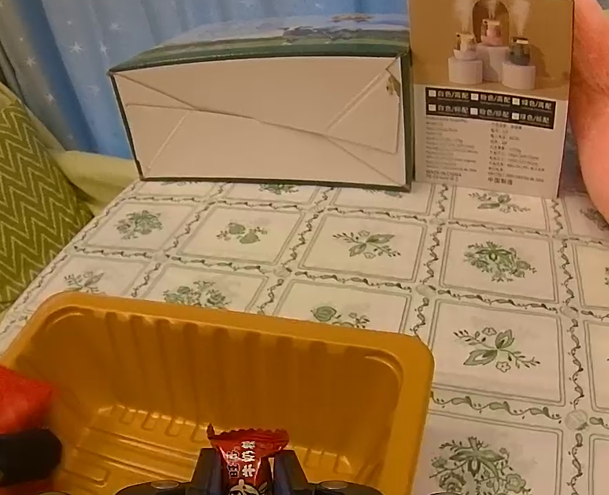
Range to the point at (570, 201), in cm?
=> Estimated at 41.7 cm.
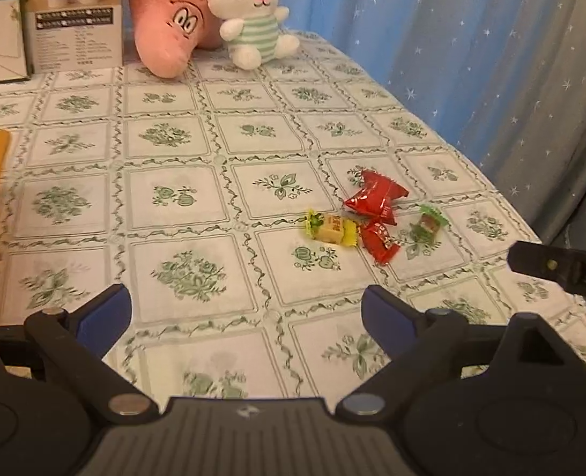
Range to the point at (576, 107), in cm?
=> Estimated at 87.0 cm.
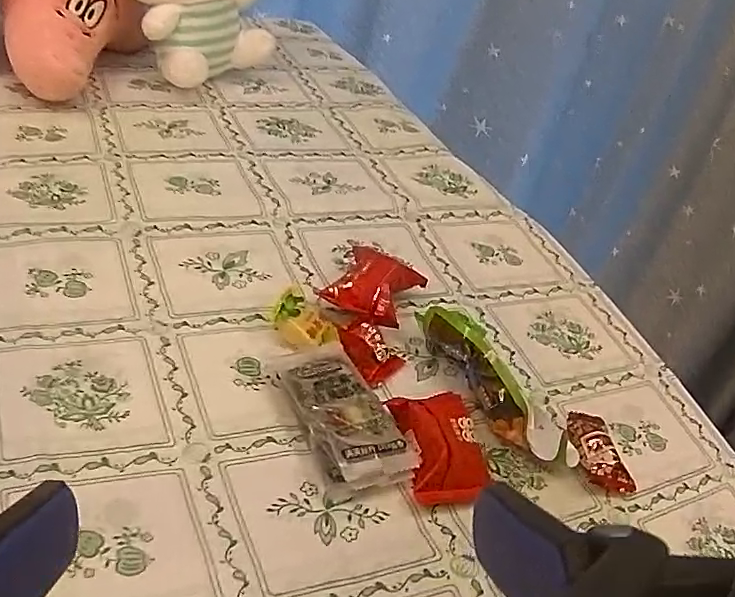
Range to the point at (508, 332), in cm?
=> Estimated at 46.9 cm.
